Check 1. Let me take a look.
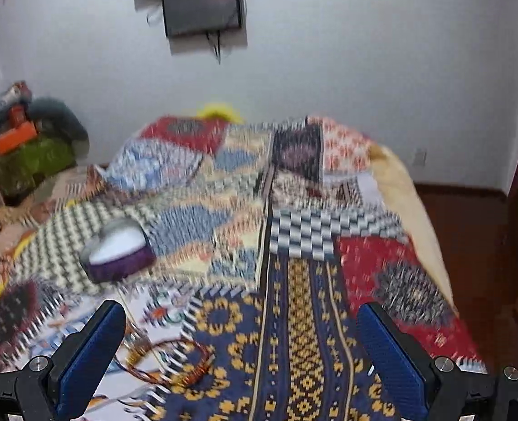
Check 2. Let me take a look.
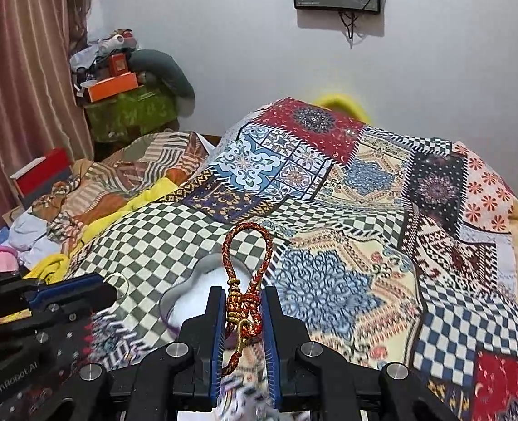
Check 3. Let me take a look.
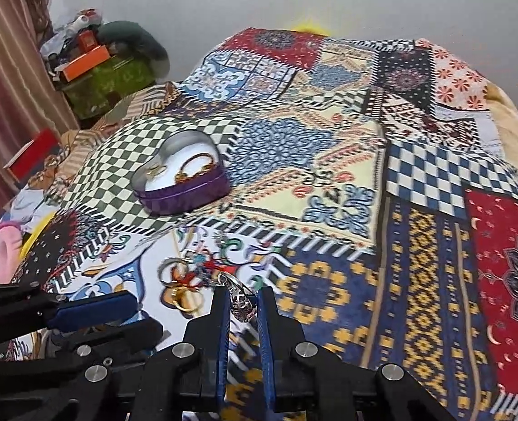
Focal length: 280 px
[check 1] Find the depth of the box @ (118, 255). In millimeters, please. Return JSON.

{"estimate_mm": 300}

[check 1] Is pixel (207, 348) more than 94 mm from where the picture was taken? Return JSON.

{"estimate": true}

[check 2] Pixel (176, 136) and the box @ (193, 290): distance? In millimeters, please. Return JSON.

{"estimate_mm": 915}

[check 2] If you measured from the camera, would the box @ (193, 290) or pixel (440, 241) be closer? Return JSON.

{"estimate": "box @ (193, 290)"}

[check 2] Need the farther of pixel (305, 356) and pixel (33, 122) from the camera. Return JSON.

{"estimate": "pixel (33, 122)"}

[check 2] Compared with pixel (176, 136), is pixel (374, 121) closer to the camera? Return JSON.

{"estimate": false}

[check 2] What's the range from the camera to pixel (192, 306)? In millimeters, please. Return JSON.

{"estimate_mm": 256}

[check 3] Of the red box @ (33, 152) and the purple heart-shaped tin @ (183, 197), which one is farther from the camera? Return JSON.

{"estimate": "red box"}

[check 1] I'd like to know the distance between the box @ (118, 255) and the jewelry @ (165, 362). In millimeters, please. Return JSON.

{"estimate_mm": 162}

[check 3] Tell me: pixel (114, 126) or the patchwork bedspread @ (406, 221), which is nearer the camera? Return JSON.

{"estimate": "patchwork bedspread @ (406, 221)"}

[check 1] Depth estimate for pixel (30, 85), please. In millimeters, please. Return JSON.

{"estimate_mm": 1326}

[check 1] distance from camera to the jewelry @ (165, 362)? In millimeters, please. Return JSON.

{"estimate_mm": 186}

